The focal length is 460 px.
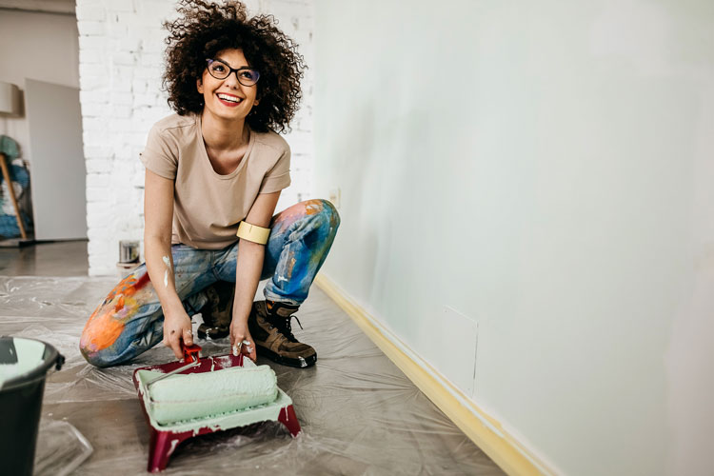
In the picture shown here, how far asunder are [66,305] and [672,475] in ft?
6.36

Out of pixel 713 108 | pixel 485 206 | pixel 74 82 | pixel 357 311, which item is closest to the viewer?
pixel 713 108

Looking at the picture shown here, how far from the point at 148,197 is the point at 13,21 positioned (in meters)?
3.85

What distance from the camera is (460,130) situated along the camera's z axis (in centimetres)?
105

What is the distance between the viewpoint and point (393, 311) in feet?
4.64

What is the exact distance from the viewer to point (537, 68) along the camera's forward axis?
798 millimetres

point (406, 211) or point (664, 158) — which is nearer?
point (664, 158)

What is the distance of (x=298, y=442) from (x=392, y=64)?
1089 mm

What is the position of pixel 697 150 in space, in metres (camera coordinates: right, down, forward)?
(0.40, -0.10, 0.54)

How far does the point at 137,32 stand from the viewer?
2166 millimetres

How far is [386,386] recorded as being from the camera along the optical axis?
1.16 m

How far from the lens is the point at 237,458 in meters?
0.84

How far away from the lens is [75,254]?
2963 millimetres

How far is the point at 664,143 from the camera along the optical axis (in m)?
0.58

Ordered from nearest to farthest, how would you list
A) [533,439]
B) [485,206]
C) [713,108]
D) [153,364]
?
[713,108] < [533,439] < [485,206] < [153,364]

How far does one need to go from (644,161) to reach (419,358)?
78 cm

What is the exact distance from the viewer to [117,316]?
1.18 meters

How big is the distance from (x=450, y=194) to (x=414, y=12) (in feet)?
1.81

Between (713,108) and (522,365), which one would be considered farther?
(522,365)

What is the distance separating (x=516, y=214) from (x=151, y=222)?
2.73 feet

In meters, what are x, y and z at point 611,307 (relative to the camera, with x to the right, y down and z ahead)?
(0.36, 0.10, 0.66)

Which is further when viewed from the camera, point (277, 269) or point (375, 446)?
point (277, 269)

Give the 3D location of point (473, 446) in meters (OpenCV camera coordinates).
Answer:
(0.23, 0.41, 0.91)
